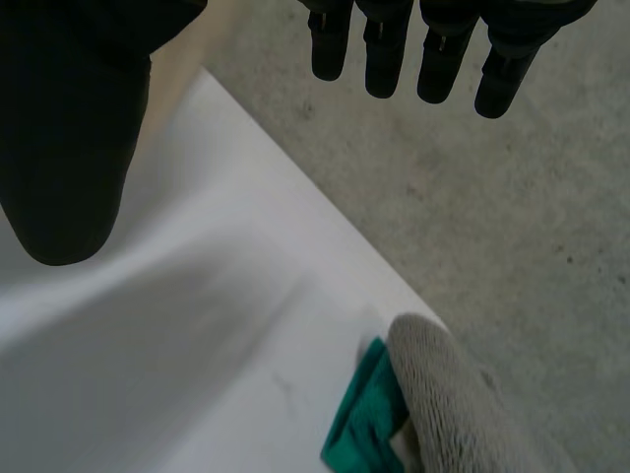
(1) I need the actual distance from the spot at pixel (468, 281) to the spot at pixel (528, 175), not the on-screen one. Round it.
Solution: About 7 inches
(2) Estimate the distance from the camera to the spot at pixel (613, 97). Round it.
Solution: About 19 inches
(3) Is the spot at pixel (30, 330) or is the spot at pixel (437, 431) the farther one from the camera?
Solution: The spot at pixel (437, 431)
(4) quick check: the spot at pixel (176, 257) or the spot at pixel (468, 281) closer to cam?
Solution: The spot at pixel (176, 257)
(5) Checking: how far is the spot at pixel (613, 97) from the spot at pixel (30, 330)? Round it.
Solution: About 26 inches
